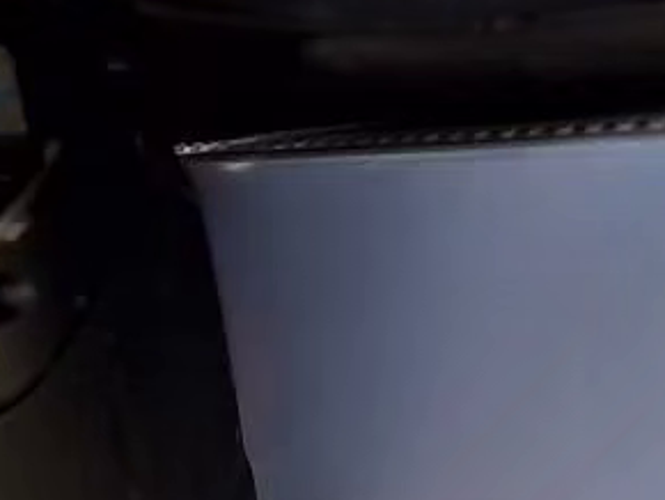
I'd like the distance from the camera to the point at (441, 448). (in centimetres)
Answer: 7.3 centimetres
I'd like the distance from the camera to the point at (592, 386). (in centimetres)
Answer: 6.2 centimetres
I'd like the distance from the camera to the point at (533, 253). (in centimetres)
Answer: 6.1 centimetres
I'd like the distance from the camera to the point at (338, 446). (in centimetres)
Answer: 8.0 centimetres
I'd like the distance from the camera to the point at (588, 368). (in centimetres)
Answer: 6.2 centimetres
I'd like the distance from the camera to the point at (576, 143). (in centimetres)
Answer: 5.8 centimetres
